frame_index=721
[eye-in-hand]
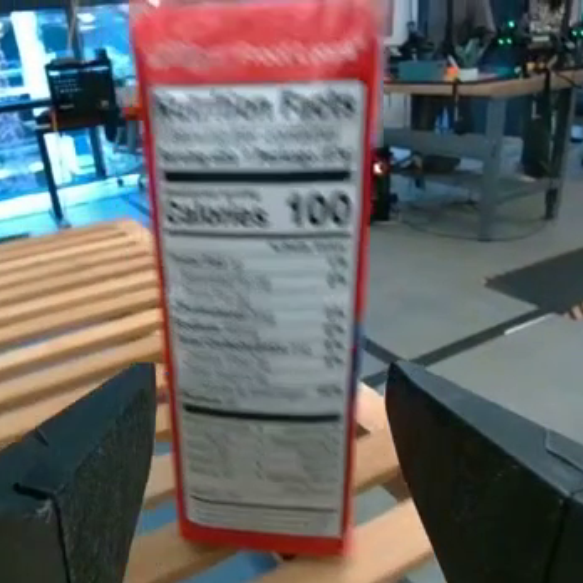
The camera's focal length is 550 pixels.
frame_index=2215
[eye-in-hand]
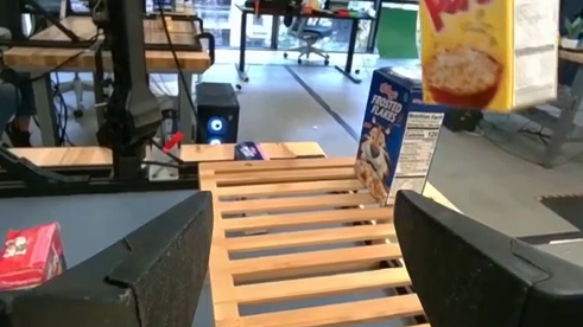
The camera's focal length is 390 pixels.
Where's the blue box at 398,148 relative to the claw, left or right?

Easy: right.

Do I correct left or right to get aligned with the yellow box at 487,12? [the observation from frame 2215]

For the yellow box at 487,12, it's right.

